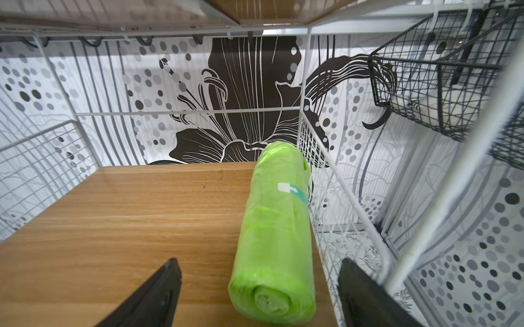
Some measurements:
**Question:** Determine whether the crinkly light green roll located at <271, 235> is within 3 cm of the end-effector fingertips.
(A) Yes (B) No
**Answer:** A

